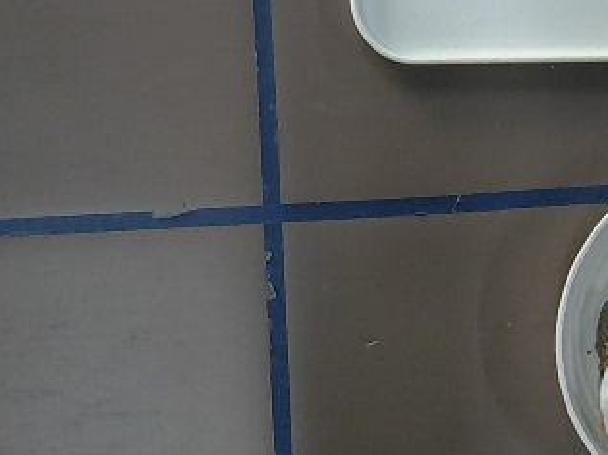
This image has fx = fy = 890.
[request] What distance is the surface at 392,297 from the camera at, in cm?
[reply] Around 49.1 cm.
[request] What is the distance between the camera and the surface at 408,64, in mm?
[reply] Around 490 mm.
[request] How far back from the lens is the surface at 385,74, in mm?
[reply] Around 490 mm.
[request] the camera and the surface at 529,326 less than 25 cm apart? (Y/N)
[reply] N.
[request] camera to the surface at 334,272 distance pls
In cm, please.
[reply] Around 49.0 cm.
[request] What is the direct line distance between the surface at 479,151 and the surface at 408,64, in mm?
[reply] Around 61 mm.
